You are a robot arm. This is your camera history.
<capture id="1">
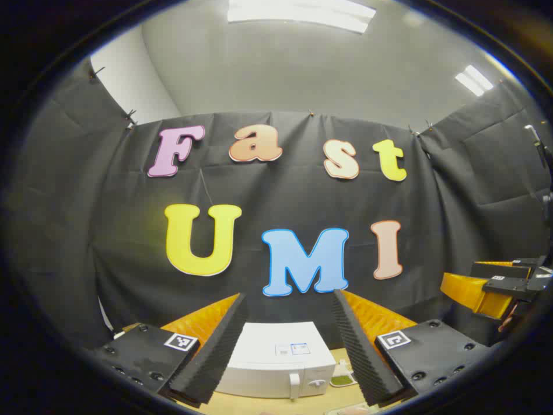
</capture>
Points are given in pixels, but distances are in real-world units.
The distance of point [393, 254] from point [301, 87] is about 2233 millimetres.
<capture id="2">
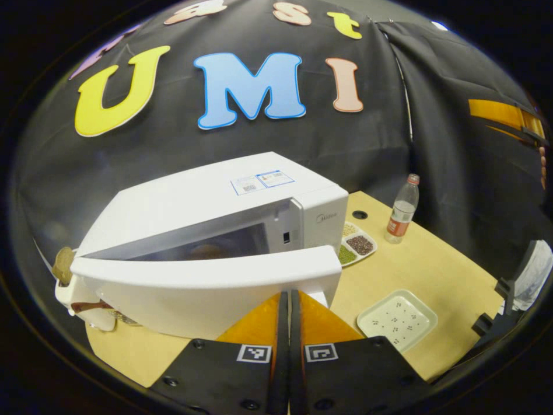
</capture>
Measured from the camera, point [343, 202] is 252 millimetres away.
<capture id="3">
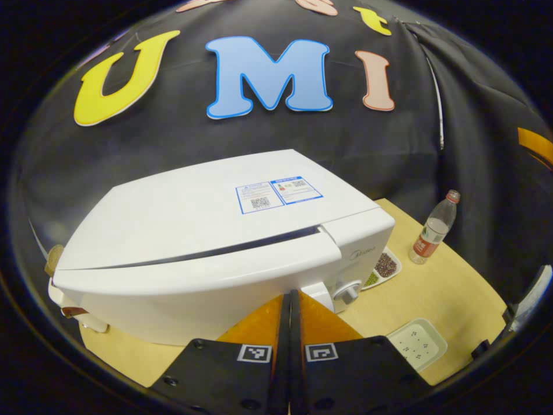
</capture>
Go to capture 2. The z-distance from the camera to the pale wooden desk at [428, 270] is 362 millimetres.
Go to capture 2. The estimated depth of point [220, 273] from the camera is 125 millimetres.
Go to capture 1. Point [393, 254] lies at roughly 753 millimetres from the camera.
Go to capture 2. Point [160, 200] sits 278 millimetres from the camera.
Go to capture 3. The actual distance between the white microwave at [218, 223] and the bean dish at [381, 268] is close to 410 millimetres.
